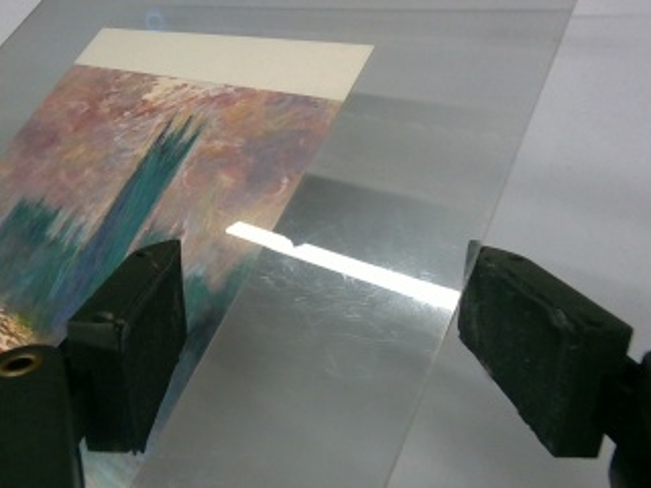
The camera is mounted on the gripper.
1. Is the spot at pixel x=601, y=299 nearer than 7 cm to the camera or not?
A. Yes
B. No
B
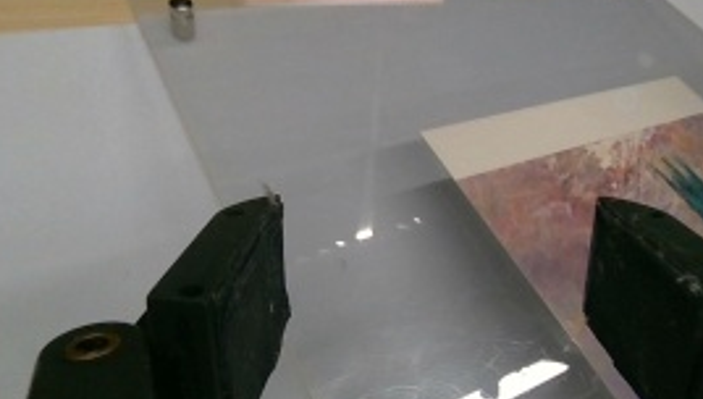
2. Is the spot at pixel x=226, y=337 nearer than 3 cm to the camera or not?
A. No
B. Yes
A
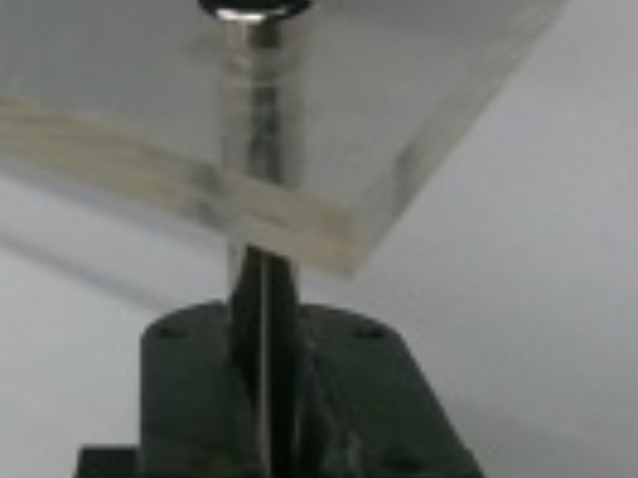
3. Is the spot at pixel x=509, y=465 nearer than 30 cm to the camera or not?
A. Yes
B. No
A
